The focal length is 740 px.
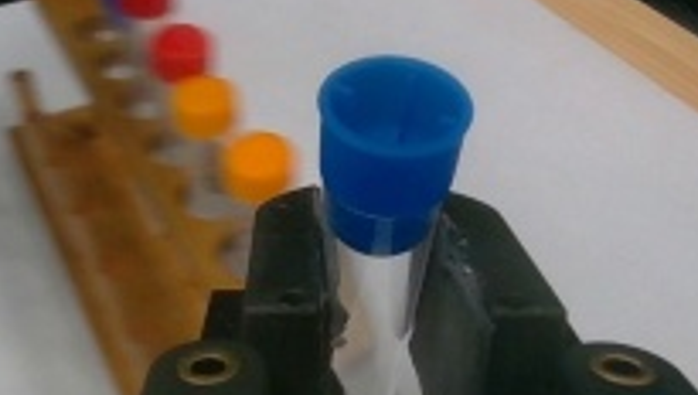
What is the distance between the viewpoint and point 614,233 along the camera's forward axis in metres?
0.37

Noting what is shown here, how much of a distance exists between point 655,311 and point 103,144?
275mm

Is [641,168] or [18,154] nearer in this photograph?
[18,154]

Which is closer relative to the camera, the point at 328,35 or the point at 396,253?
the point at 396,253

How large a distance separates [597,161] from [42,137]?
0.927 feet

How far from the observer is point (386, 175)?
0.222ft

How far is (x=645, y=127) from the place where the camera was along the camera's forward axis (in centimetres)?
43.4

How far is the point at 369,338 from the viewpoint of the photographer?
0.09m

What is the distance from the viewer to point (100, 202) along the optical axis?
34.5 cm

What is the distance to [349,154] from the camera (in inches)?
2.63

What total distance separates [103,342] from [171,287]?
0.04 metres

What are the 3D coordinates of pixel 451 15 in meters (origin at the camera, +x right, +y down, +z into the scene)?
(0.068, -0.123, 0.509)

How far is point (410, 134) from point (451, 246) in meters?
0.02

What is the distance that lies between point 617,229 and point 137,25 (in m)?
0.25

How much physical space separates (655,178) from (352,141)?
0.37m

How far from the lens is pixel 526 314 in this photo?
72 mm

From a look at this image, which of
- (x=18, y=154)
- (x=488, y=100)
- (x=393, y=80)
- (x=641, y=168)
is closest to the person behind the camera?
(x=393, y=80)

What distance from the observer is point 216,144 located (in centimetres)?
23.1

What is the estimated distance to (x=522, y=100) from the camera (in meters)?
0.45

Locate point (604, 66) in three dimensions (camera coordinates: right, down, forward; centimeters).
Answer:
(15.8, -8.1, 47.4)

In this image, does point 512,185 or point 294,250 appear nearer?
point 294,250

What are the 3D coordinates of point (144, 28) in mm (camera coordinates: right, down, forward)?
(-73, -60, 260)

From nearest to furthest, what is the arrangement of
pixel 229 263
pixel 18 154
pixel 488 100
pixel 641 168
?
pixel 229 263 → pixel 18 154 → pixel 641 168 → pixel 488 100
